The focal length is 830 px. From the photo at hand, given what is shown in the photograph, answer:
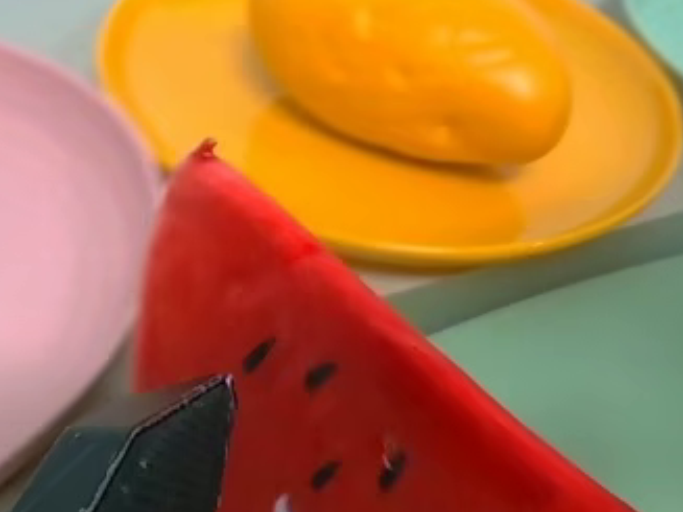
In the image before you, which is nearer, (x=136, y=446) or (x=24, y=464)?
(x=136, y=446)

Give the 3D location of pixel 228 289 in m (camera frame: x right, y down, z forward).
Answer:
(-0.017, 0.005, 0.130)

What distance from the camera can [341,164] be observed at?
265 mm

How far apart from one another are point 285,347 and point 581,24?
26.9cm

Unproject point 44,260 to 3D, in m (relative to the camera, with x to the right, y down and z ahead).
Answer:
(-0.074, 0.002, 0.220)

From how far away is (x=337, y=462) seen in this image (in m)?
0.111

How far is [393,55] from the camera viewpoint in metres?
0.252

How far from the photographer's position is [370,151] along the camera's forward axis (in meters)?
0.272

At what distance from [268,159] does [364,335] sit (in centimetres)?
15.8

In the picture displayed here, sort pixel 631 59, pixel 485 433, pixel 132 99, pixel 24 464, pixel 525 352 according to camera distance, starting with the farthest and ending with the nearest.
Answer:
pixel 631 59
pixel 132 99
pixel 525 352
pixel 24 464
pixel 485 433

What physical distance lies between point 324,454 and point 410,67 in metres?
0.163

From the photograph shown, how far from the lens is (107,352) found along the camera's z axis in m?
0.187

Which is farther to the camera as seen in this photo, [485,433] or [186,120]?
[186,120]

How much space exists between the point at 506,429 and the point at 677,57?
302 mm

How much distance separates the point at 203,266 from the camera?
0.134m

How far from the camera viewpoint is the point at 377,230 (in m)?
0.240

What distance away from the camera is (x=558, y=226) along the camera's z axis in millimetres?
248

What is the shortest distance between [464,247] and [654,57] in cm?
15.0

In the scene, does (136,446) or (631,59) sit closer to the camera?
(136,446)

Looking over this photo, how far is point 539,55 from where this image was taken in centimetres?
25.0

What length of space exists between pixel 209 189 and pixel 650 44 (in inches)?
9.82

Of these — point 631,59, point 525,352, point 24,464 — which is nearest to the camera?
point 24,464

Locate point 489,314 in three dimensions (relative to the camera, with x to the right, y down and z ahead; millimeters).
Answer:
(41, 16, 223)
